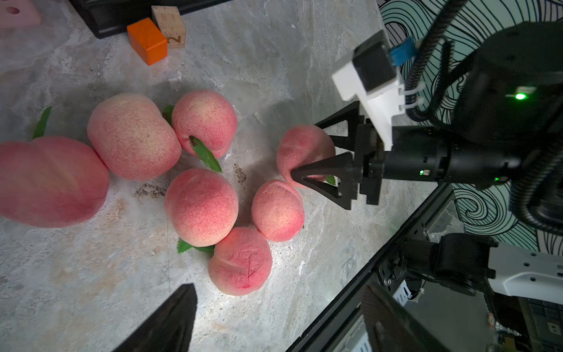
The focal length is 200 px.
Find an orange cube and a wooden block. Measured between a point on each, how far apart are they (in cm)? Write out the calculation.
Orange cube: pixel (147, 39), depth ≈ 23.2 cm
Wooden block: pixel (167, 18), depth ≈ 24.2 cm
Offset in the image plane ≈ 3.5 cm
Depth offset = 24.2 - 23.2 = 1.0 cm
Total distance = sqrt(offset in the image plane^2 + depth offset^2) = sqrt(3.5^2 + 1.0^2) = 3.6 cm
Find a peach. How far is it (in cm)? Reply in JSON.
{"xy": [241, 260], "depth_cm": 21.3}
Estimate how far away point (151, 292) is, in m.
0.233
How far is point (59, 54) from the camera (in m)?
0.221
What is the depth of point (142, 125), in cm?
18.7
